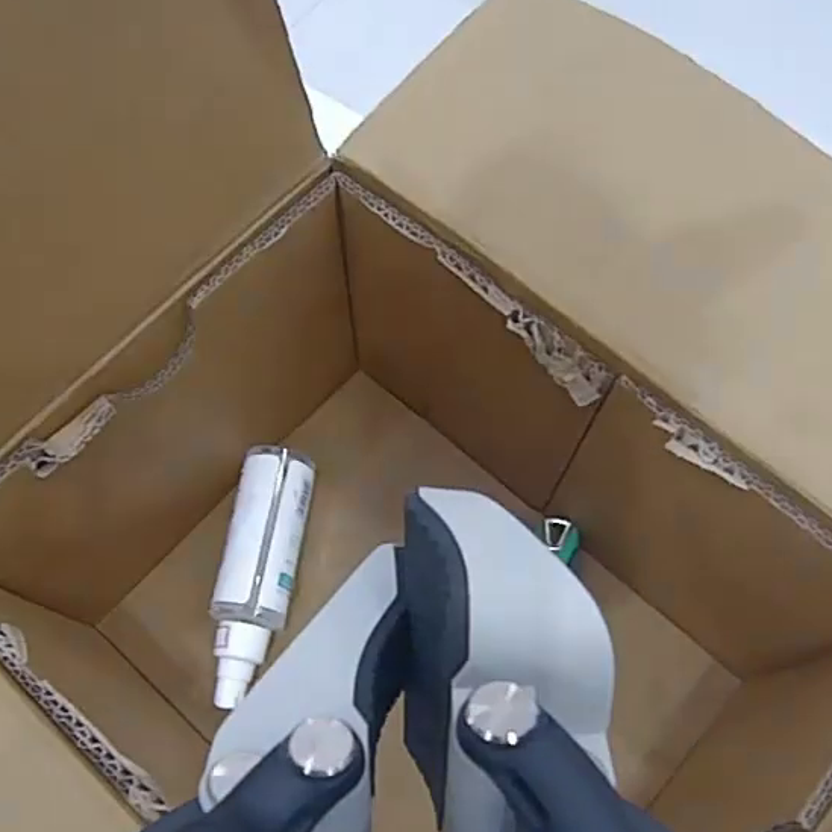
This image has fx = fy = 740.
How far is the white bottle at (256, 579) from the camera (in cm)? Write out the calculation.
True span ≈ 3.8 cm
Edges: (219, 571), (293, 587)
Span in the image = √((293 − 219)² + (587 − 571)²) = 76 px
Depth = focal length × true span ÷ span in the image = 740 × 3.8 ÷ 76 = 37.0 cm
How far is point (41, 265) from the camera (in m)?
0.244
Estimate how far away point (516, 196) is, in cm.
29.5
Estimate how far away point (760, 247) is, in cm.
28.1
